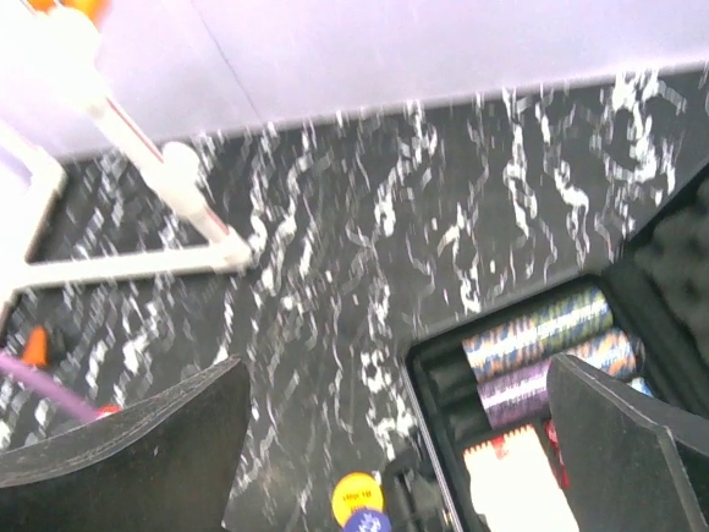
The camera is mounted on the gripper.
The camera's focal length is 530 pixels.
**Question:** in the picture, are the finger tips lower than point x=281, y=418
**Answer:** No.

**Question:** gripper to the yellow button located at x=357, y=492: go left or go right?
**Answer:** Left.

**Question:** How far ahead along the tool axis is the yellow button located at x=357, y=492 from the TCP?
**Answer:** Approximately 9.8cm.

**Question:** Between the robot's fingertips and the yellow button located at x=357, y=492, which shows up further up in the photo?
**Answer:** The robot's fingertips.

